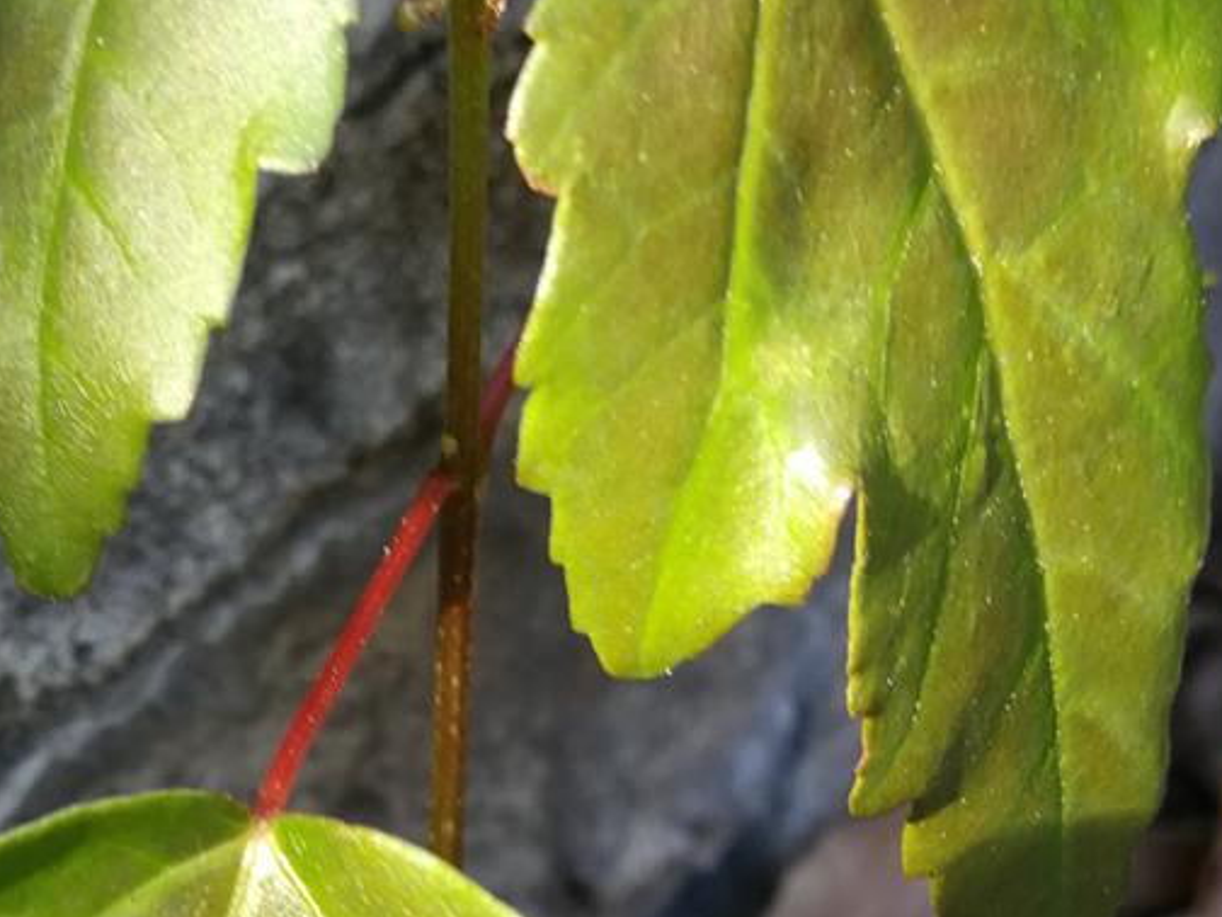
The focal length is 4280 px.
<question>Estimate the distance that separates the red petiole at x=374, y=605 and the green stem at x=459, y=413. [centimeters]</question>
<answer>1.4 centimetres</answer>
